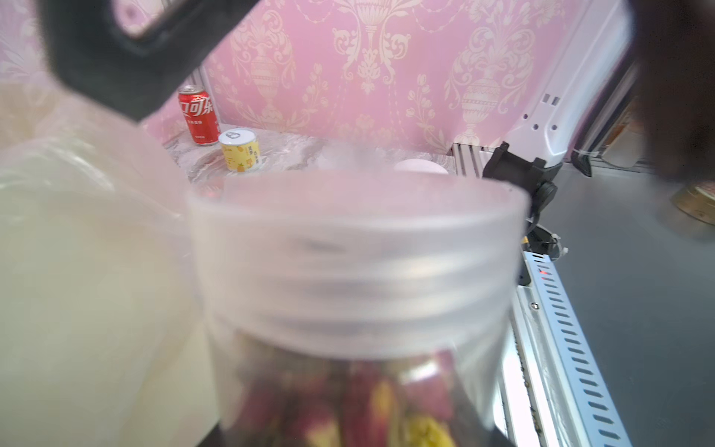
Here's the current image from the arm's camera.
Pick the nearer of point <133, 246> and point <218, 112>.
point <133, 246>
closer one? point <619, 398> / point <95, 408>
It looks like point <95, 408> is nearer.
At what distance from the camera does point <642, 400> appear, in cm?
Depth: 27.4 centimetres.
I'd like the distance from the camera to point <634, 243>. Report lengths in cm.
About 44.3 centimetres from the camera.
